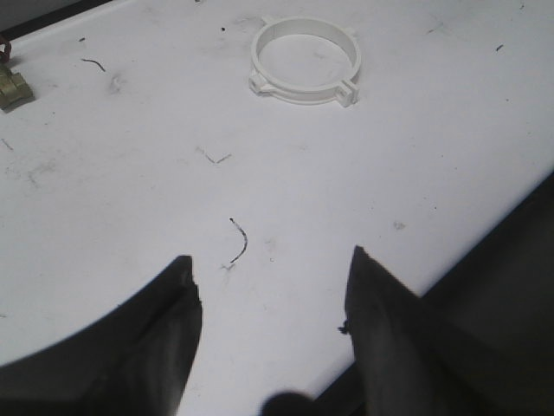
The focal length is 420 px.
Determine whether the spot at pixel column 144, row 327 is positioned farther from the camera than the spot at pixel column 237, row 72. (yes/no)
No.
Which one is more in the foreground, the spot at pixel column 140, row 184 or the spot at pixel column 187, row 362?
The spot at pixel column 187, row 362.
How far back from the lens is the spot at pixel column 245, row 125? Round it.
Approx. 17 inches.
